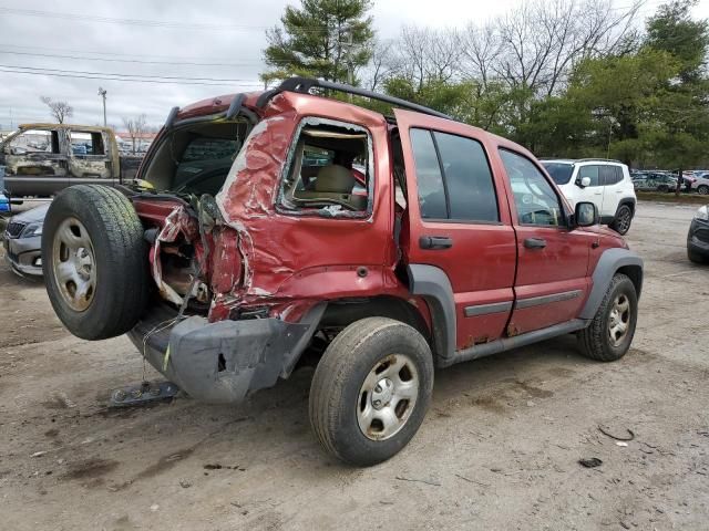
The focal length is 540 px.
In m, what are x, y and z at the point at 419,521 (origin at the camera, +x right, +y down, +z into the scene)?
(0.30, 1.18, 2.50)

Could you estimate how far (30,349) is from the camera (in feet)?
15.5

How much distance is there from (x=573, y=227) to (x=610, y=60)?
32.1 m

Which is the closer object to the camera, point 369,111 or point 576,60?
point 369,111

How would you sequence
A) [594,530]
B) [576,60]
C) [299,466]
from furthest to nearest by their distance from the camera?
[576,60] > [299,466] > [594,530]

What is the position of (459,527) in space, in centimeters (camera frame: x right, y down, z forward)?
(47, 119, 247)

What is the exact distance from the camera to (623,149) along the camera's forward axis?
94.6ft

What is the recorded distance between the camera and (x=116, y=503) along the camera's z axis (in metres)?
2.58

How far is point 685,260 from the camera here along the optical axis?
10.5m

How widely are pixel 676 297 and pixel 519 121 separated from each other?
27019 millimetres

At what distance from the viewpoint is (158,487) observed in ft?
8.93

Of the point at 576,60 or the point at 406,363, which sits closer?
the point at 406,363

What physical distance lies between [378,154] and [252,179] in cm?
76

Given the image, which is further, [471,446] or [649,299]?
[649,299]

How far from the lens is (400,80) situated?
32.5 meters

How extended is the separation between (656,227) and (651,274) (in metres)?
8.28

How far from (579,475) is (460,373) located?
1.48 meters

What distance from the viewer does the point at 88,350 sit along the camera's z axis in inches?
184

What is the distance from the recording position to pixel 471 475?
2.89m

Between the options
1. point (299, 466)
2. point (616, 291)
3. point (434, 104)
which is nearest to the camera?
point (299, 466)

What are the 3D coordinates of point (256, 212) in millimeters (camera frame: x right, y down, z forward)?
(-453, -243, 2518)

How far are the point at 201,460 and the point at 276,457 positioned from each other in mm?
408

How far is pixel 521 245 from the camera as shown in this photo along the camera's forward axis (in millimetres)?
3660
